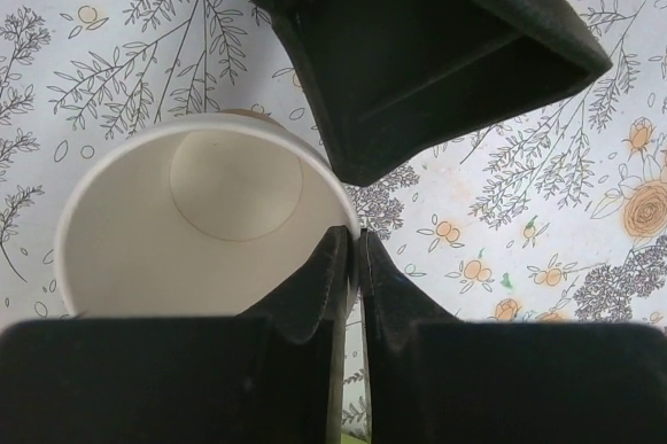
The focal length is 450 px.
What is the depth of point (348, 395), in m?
0.292
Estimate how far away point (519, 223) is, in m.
0.278
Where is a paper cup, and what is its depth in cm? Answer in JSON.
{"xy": [202, 212], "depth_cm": 19.3}
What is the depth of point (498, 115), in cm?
10.4
